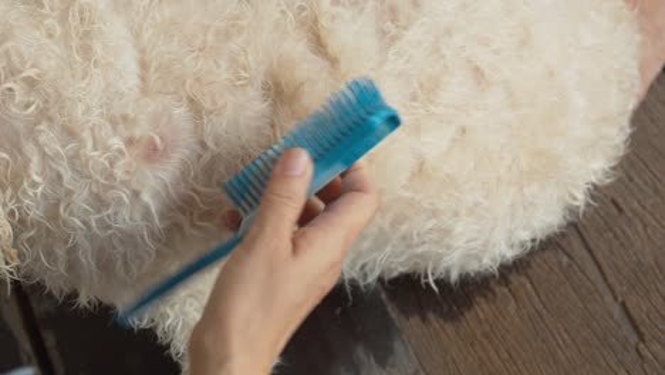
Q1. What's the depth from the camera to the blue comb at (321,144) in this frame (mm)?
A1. 644 mm.

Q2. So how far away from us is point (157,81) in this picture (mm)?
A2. 702 mm.

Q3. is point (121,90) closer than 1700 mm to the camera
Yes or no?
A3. Yes.

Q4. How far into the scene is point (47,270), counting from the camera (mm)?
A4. 744 mm.

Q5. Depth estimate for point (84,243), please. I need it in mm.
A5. 720 mm.

